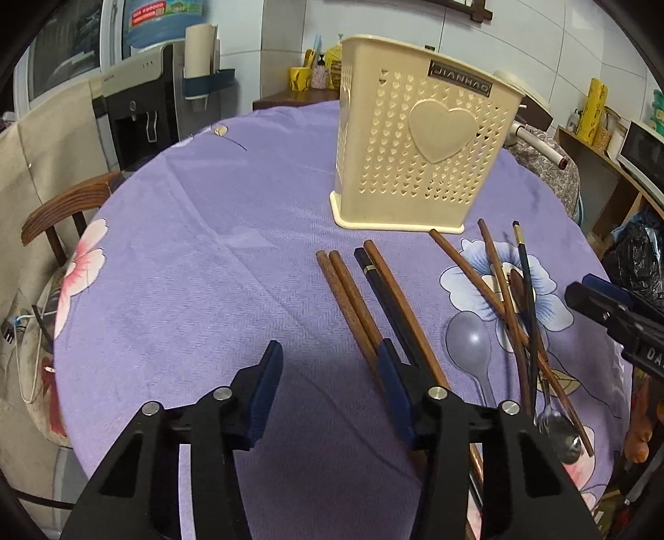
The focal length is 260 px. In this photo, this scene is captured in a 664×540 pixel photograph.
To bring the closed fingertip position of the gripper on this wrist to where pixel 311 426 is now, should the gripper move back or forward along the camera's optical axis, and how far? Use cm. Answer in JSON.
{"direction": "back", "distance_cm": 1.9}

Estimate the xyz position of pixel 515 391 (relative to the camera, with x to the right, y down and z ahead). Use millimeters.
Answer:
(123, 75, 126)

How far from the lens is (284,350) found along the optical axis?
0.138 metres

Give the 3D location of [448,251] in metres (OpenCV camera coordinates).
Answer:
(0.102, -0.024, 0.205)

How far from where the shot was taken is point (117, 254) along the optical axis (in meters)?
0.171

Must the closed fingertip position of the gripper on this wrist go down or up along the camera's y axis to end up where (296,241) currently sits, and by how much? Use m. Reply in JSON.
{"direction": "up", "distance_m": 0.065}

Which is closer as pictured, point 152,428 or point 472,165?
point 152,428

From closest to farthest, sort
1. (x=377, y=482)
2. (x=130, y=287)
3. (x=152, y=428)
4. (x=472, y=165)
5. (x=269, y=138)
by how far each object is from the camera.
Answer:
(x=152, y=428) < (x=377, y=482) < (x=130, y=287) < (x=472, y=165) < (x=269, y=138)

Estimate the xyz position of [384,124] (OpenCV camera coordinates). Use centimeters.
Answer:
(3.5, -10.4, 14.6)

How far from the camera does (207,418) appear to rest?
61mm

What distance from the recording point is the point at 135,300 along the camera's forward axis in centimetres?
14.5

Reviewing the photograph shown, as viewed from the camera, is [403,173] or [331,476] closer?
[331,476]

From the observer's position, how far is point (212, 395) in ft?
0.234

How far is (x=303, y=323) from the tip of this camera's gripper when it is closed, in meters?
0.027

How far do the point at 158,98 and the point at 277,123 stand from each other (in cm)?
44.1

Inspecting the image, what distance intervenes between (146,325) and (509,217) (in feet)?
1.304

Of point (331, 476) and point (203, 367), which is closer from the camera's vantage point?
point (331, 476)

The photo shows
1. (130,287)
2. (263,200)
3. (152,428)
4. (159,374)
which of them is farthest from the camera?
(263,200)

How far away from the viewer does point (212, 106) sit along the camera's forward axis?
0.649 meters

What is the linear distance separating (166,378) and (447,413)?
0.140 metres

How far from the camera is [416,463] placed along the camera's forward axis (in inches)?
3.92

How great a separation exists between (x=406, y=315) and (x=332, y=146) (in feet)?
0.926

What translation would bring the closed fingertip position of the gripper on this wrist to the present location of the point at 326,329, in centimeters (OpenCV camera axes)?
(-0.3, -0.5, 1.9)

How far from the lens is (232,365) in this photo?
0.128 metres

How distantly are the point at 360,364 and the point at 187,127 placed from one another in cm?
82.1

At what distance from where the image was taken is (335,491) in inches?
3.52

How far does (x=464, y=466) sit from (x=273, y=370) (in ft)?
0.266
